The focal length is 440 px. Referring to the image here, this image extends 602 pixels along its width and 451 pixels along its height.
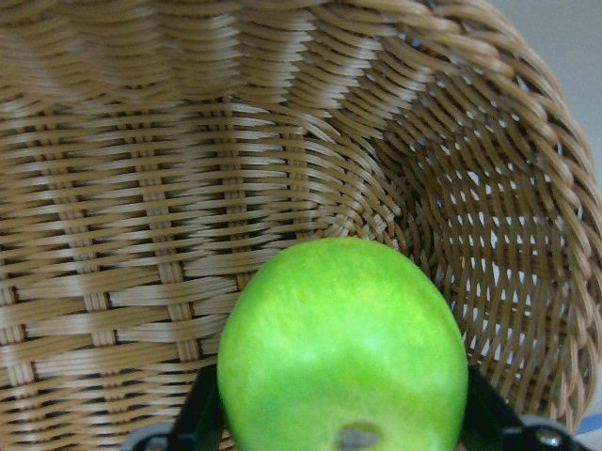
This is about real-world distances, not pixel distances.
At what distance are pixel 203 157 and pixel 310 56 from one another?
0.057m

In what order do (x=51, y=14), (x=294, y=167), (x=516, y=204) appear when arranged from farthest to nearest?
(x=294, y=167)
(x=516, y=204)
(x=51, y=14)

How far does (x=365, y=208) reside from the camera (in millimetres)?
188

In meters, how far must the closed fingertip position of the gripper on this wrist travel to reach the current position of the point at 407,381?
0.047

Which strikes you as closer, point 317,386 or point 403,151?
point 317,386

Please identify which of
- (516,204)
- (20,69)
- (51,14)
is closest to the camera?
(51,14)

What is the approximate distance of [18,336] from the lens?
0.169 meters

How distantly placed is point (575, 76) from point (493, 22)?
4.76 inches

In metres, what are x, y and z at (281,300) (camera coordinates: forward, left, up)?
(0.129, 0.006, -0.022)

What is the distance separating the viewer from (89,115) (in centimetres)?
16.1

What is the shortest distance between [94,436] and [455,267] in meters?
0.169

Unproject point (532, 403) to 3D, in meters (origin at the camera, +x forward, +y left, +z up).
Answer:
(0.164, -0.086, -0.067)

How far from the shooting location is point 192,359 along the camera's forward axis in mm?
182

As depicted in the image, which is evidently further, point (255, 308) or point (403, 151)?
point (403, 151)

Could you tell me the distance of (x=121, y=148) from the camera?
0.164 meters

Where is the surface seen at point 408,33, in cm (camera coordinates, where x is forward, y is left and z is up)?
(12.6, -3.0, 5.5)

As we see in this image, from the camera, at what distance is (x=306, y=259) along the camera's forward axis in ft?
0.452

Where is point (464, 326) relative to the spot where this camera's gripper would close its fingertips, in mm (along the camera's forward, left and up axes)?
(31, -58, 14)

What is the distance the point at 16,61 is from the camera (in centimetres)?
13.2

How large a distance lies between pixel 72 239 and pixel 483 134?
6.09 inches

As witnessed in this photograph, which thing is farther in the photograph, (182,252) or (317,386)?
(182,252)

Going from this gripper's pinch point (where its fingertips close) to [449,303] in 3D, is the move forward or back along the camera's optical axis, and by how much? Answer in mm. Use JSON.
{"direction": "forward", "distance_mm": 36}

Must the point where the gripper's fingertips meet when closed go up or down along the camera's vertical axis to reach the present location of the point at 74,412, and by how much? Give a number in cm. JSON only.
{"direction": "down", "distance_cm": 1.9}

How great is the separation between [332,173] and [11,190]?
0.122 m

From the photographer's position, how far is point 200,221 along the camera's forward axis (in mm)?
174

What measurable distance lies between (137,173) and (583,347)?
0.567ft

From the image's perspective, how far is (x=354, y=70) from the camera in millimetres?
150
